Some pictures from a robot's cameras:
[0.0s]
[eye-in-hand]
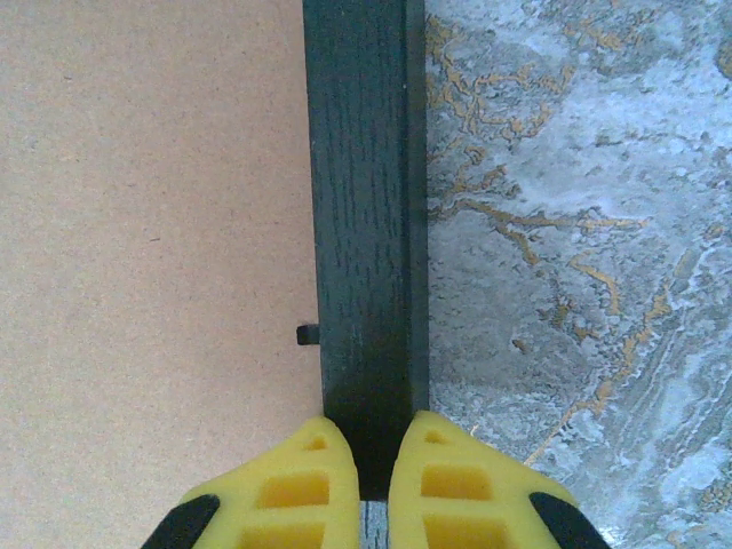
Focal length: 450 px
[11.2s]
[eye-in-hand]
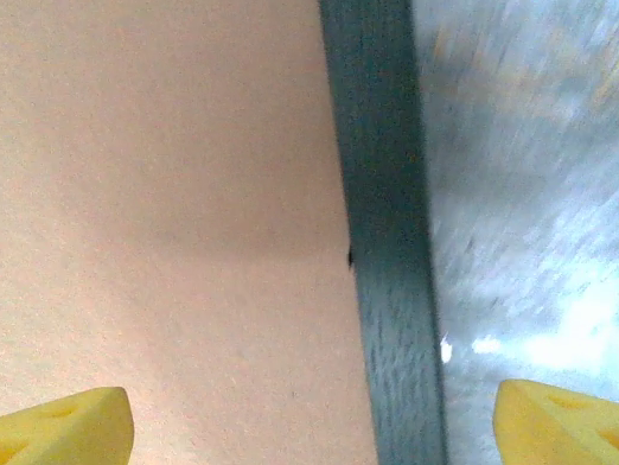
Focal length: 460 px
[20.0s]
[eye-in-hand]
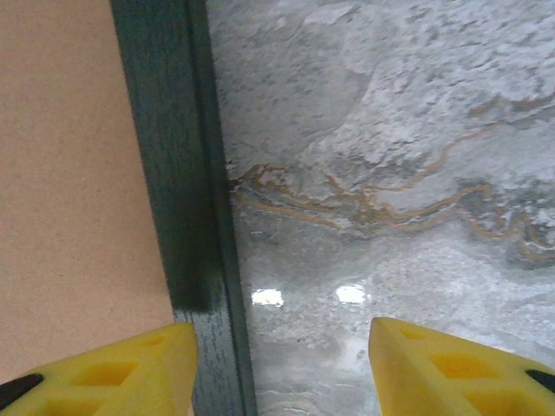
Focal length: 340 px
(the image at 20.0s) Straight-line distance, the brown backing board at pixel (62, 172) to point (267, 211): 0.072 m.
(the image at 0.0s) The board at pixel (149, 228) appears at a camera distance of 0.124 m.
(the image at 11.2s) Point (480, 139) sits 0.117 m from the camera.
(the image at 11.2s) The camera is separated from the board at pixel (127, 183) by 0.144 m.
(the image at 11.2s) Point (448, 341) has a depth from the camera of 0.136 m.
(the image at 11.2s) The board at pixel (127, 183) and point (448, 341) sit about 0.109 m from each other.
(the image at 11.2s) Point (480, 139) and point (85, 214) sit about 0.123 m from each other.
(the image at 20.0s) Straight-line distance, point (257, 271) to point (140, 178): 0.054 m.
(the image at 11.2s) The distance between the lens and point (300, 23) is 0.117 m.
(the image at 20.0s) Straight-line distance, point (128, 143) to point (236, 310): 0.066 m.
